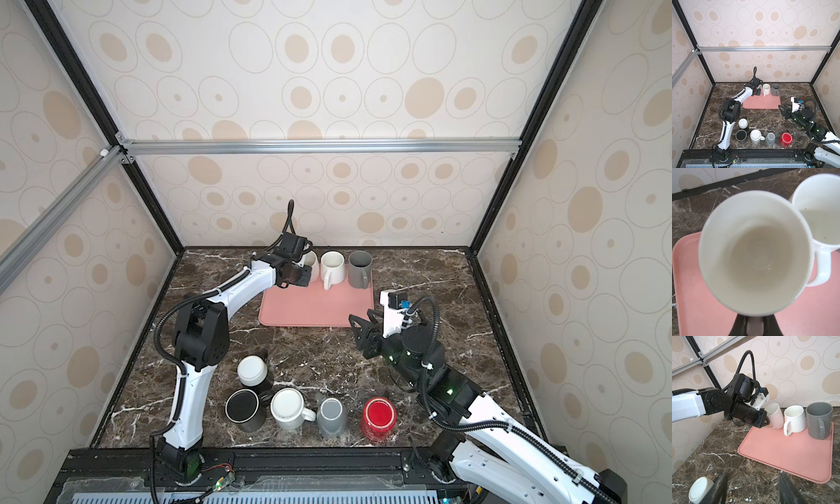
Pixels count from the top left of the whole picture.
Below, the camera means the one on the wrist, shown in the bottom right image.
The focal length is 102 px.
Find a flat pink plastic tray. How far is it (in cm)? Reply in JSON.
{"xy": [789, 450], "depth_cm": 41.4}
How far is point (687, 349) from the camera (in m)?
0.68
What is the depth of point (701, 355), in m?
0.72
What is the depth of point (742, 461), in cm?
46.5
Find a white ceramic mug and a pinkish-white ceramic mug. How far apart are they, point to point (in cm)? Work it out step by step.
White ceramic mug: pixel (795, 420), depth ≈ 42.1 cm
Pinkish-white ceramic mug: pixel (774, 416), depth ≈ 46.9 cm
Gap across the image ≈ 7.6 cm
Depth gap = 46.9 - 42.1 = 4.8 cm
Straight-line distance = √(gap across the image² + depth gap²) = √(7.6² + 4.8²) = 9.0 cm
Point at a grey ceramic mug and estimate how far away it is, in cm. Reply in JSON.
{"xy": [818, 420], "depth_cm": 34.0}
